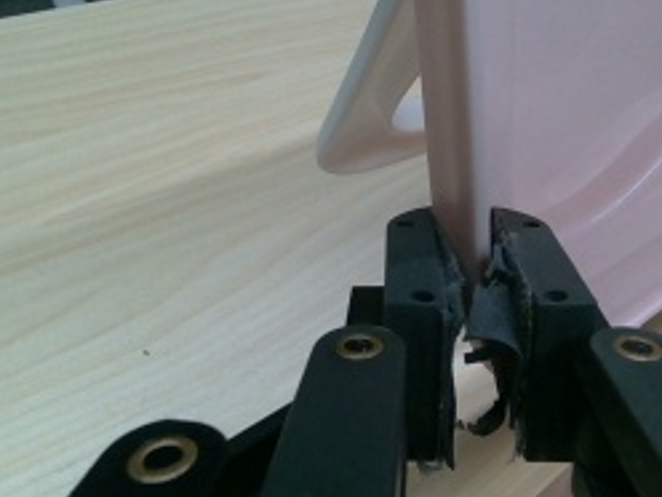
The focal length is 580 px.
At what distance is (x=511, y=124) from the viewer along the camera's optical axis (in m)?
0.131

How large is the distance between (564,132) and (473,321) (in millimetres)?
82

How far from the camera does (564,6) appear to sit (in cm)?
12.8

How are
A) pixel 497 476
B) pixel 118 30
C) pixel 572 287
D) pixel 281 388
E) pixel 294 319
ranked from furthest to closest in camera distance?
1. pixel 118 30
2. pixel 294 319
3. pixel 281 388
4. pixel 497 476
5. pixel 572 287

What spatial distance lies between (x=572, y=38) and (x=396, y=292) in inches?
3.59

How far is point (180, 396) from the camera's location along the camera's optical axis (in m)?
0.246

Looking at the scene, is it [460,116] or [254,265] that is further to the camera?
[254,265]

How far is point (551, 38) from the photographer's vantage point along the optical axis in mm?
130

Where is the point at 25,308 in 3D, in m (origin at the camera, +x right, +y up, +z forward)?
(-0.129, -0.025, 0.269)

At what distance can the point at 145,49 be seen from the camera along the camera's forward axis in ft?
1.255

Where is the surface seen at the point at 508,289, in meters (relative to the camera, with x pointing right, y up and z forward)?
(0.029, -0.007, 0.092)

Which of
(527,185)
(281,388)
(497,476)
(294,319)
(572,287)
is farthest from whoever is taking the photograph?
(294,319)

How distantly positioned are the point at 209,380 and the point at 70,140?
0.165 meters

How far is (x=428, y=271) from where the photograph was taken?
0.292 feet

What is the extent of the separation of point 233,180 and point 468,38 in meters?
0.247

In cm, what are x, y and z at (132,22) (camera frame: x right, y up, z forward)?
(-12.9, 14.9, 39.9)

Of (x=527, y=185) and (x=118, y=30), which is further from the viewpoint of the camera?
(x=118, y=30)

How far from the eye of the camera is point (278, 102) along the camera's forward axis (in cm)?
35.7

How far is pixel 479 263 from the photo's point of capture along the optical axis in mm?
105

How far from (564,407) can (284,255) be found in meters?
0.219

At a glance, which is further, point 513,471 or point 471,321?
point 513,471

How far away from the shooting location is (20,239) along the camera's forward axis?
291mm
